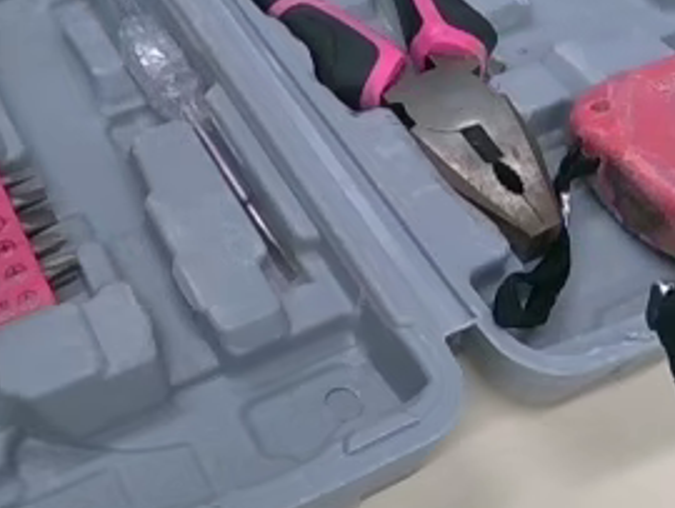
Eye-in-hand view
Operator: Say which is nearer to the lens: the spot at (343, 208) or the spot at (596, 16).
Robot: the spot at (343, 208)
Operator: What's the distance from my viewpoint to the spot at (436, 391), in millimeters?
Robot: approx. 202 millimeters
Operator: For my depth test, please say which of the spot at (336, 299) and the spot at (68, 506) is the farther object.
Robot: the spot at (336, 299)
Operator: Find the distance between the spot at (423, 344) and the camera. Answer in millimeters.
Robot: approx. 208 millimeters
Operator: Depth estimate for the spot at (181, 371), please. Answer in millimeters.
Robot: approx. 210 millimeters
